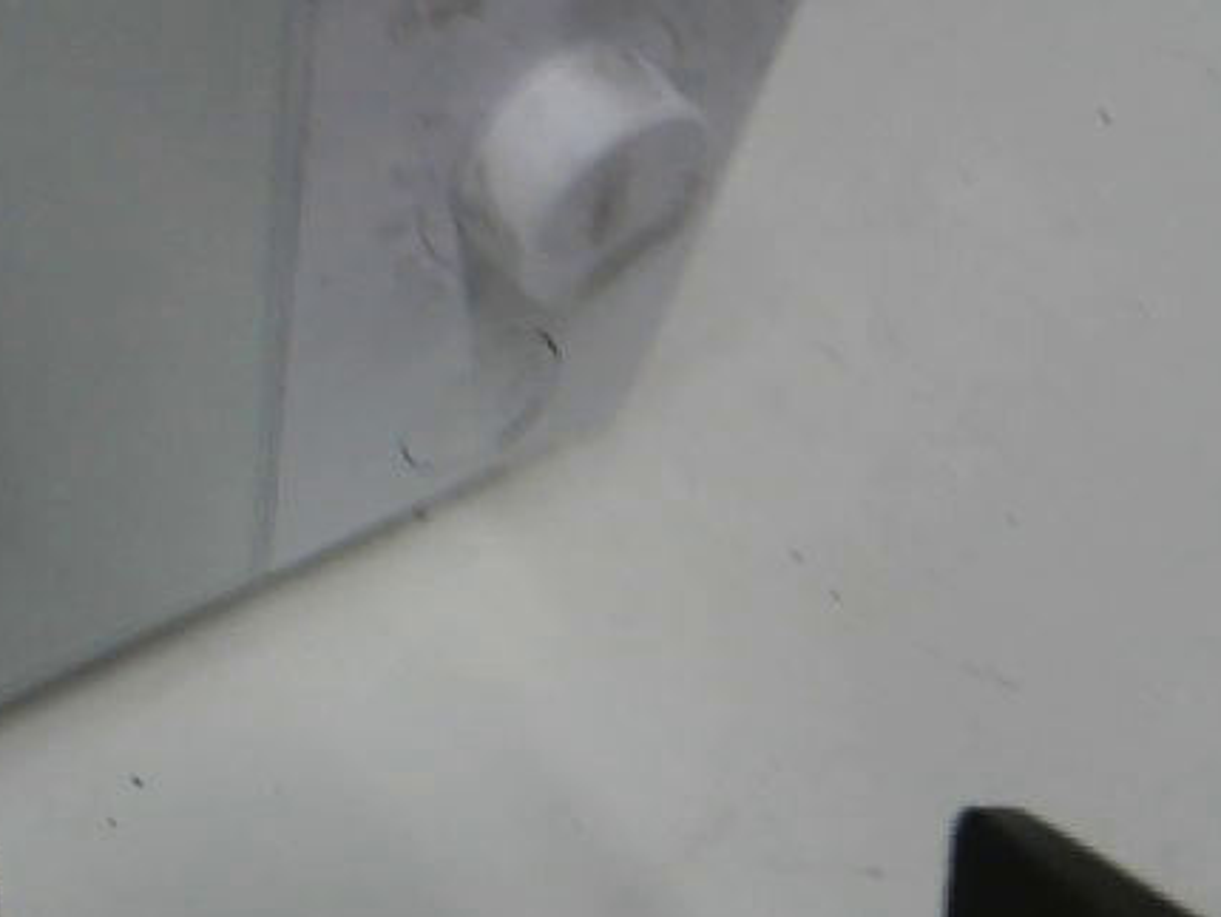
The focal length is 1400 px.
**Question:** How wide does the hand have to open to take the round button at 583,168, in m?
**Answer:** It's about 0.039 metres across.

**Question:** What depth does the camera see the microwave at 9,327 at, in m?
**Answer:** Approximately 0.186 metres.

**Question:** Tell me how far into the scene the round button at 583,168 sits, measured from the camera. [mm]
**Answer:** I'd estimate 211 millimetres.

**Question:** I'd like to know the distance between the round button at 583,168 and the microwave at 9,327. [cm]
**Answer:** It comes to 8.7 centimetres.

